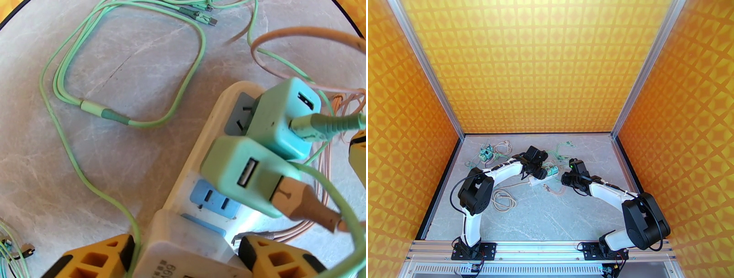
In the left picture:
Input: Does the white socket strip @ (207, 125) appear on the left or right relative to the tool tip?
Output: Right
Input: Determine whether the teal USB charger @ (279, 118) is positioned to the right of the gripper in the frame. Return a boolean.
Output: True
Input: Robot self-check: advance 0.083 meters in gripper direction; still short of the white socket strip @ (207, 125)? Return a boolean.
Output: False
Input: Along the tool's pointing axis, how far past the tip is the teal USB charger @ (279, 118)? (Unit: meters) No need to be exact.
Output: 0.02 meters
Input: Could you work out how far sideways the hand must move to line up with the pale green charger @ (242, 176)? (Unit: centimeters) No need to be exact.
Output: 2 centimeters to the right
